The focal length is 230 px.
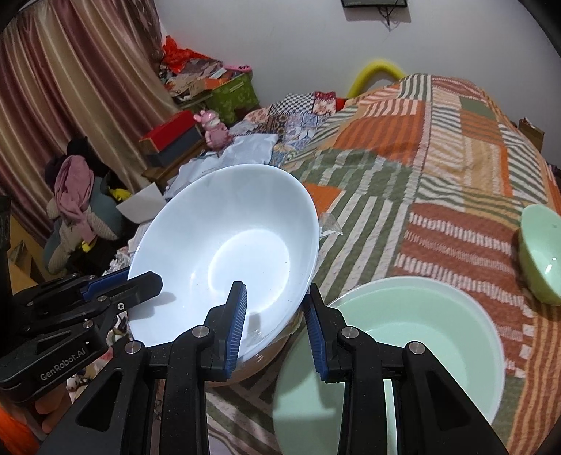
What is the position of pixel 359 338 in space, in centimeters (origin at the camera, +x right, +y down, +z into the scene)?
(2.9, 4.0, 7.2)

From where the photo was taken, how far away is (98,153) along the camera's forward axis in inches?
42.55

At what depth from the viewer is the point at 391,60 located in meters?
1.022

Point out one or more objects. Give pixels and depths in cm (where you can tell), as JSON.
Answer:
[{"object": "stripy quilt", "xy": [443, 157], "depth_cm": 32.4}, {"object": "pale green plate", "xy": [425, 340]}, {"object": "small green bowl", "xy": [545, 256]}]

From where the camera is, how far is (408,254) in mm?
213

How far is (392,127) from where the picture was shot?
0.398 m

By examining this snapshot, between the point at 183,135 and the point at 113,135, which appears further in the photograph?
the point at 113,135

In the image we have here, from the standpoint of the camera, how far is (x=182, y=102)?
1.372 metres

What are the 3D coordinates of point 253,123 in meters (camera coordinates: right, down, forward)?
(-0.138, -0.543, 1.084)

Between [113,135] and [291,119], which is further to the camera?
[113,135]

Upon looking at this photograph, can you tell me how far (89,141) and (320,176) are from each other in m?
1.521

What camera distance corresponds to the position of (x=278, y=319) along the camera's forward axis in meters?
0.125

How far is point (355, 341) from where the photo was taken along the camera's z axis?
70 mm

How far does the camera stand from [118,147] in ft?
3.952

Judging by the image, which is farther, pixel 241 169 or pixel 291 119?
pixel 291 119

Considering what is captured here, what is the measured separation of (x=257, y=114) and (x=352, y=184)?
3.160 ft

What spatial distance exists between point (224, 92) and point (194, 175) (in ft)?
2.942

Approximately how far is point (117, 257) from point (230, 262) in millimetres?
748
